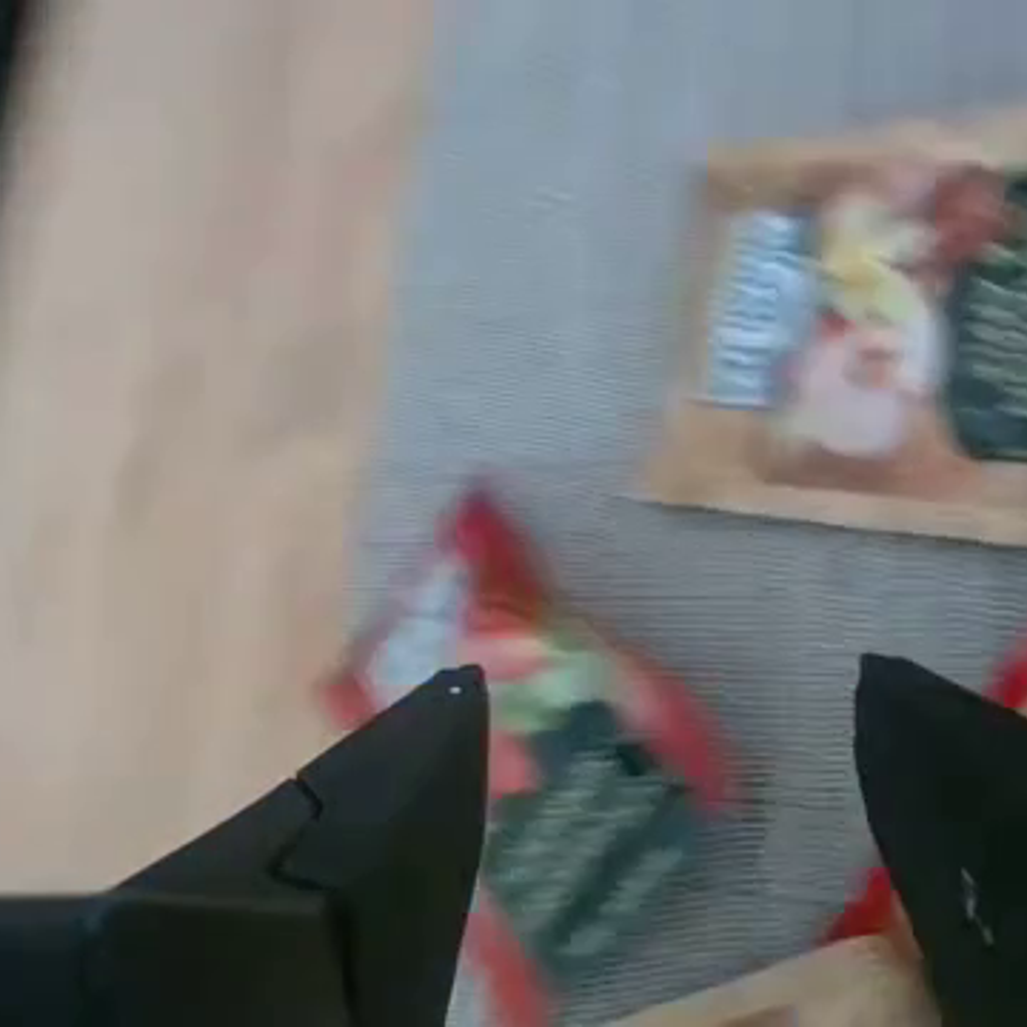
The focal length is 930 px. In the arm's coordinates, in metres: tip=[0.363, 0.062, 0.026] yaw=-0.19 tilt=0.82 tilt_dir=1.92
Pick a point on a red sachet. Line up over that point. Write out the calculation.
Red sachet: pixel (546, 748)
Going straight down, the gripper lands at: (757, 716)
Gap right in the image ≈ -0.032 m
Gap up in the image ≈ -0.003 m
Image right, in the arm's axes = (cos(yaw), sin(yaw)) = (cos(-0.19), sin(-0.19)) = (0.982, -0.189)
Image up, in the arm's axes = (-sin(yaw), cos(yaw)) = (0.189, 0.982)
Move = gap right * image right + gap up * image up = -0.032 * (0.982, -0.189) + (-0.003) * (0.189, 0.982) = (-0.032, 0.003) m
New position = tip + move = (0.363, 0.062) + (-0.032, 0.003) = (0.331, 0.065) m
Distance to move = sqrt((-0.032)^2 + 0.003^2) = 0.032 m
Lined up already (within 0.02 m)? 0.032 >= 0.02, so no
